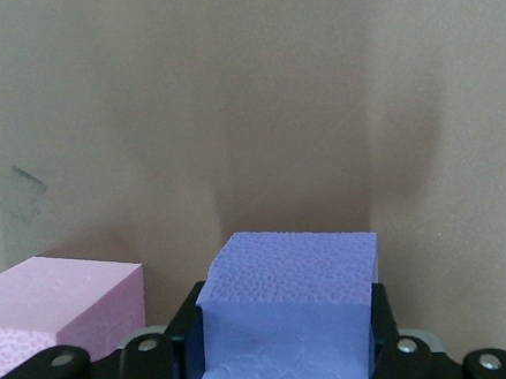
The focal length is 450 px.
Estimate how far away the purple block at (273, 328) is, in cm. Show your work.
Real size ~ 5.0 cm
Edges: (204, 328), (369, 328)
Apparent size = 369 - 204 = 165 px
Depth = focal length * real size / apparent size = 450 * 5.0 / 165 = 13.6 cm
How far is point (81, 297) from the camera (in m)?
0.186
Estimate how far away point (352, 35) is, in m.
0.190
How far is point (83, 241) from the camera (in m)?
0.222
